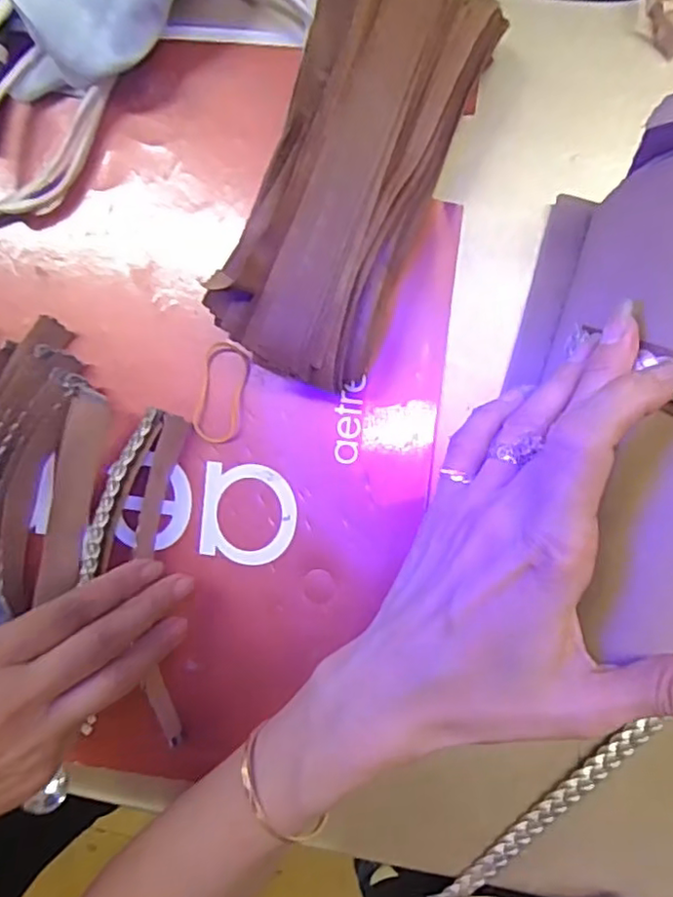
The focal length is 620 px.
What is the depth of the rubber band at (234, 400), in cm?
33.6
